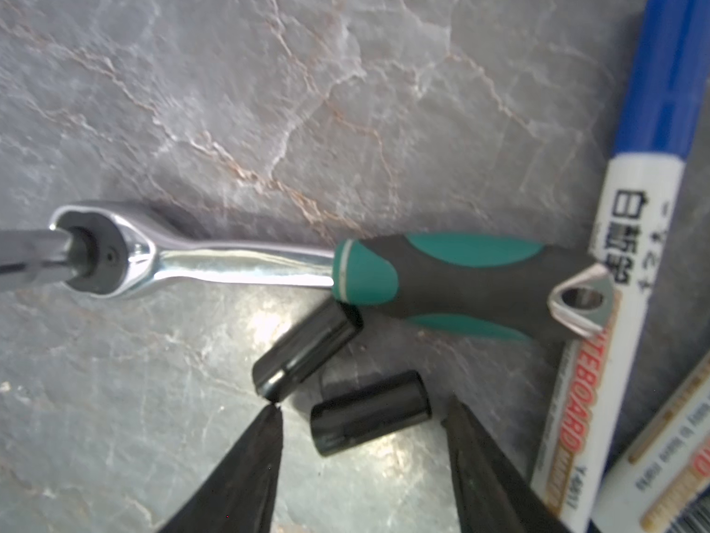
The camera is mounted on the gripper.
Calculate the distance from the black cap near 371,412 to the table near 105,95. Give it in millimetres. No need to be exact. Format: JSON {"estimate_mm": 124}
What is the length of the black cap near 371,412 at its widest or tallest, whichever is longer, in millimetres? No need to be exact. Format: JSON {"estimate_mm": 37}
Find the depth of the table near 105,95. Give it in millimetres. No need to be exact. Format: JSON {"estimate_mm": 100}
